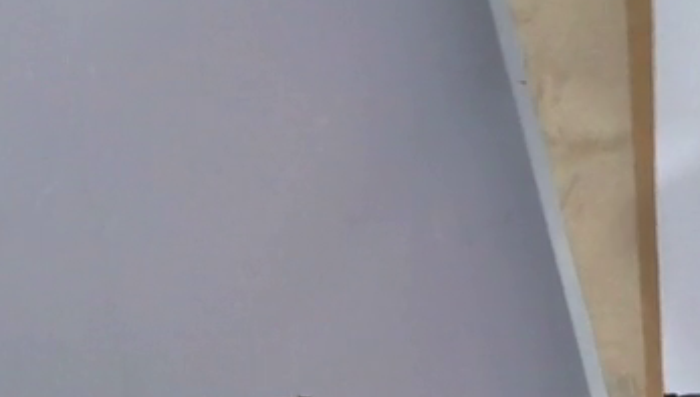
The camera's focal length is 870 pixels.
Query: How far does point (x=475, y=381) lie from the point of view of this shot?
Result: 9.3 inches
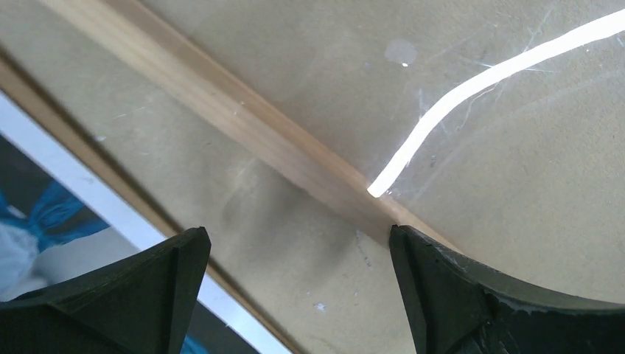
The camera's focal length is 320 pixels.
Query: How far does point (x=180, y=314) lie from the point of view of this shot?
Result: 4.6 inches
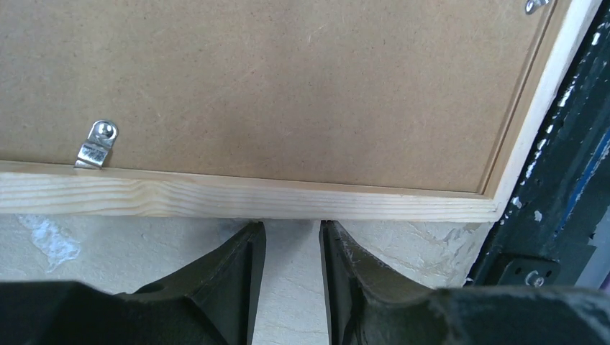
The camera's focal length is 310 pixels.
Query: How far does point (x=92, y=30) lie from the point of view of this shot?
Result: 3.9 inches
